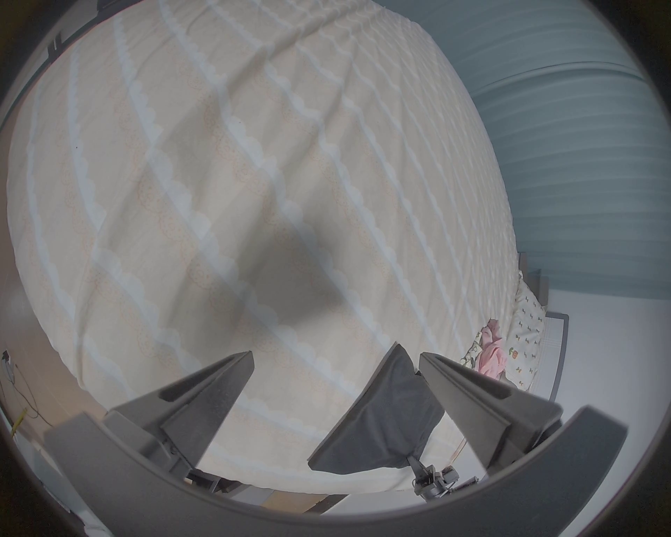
Question: Measure how far point (321,259) and point (444,269) are from each other. I need it in cm.
Answer: 25.3

Question: camera to point (396,408) distance pls
I need it in cm.
Answer: 24.0

Question: How far from the camera would you say point (204,161) is? I need it in cm.
Answer: 11.9

Question: How much is the distance from point (194,307) to point (204,161)? I need it in cm.
Answer: 12.1

Question: How far is point (321,259) from where the picture was taken? I need it in cm.
Answer: 18.0

